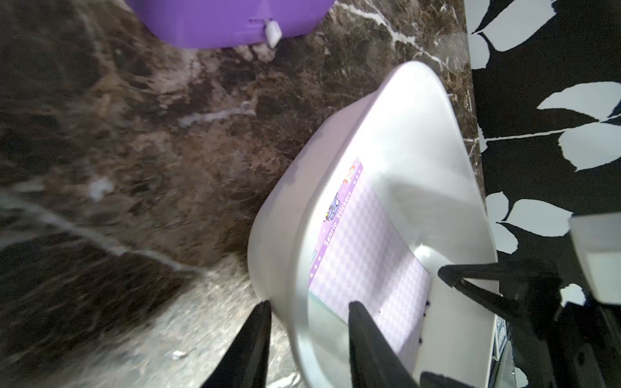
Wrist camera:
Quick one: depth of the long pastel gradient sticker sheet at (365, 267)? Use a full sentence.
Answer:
From the viewpoint of this photo, the long pastel gradient sticker sheet at (365, 267) is 0.184 m away.
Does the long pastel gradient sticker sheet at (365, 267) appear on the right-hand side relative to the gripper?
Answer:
Yep.
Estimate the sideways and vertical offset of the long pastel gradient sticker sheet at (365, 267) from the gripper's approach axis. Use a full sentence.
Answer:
The gripper should go 0.051 m to the right and 0.051 m down.
